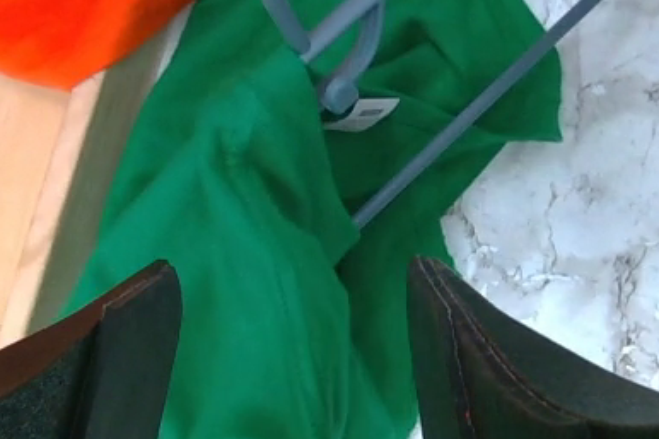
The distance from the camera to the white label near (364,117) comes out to 30.4 centimeters.
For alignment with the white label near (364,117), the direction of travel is right.
